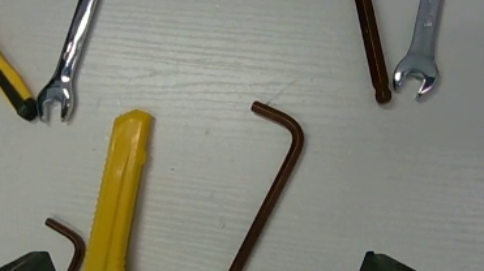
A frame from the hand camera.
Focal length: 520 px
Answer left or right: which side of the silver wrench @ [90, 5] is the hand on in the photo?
Right

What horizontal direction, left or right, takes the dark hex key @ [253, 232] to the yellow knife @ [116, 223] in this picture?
Left

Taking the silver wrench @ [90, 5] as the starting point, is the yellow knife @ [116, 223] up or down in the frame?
Down

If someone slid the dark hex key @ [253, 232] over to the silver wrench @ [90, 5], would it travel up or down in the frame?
Up

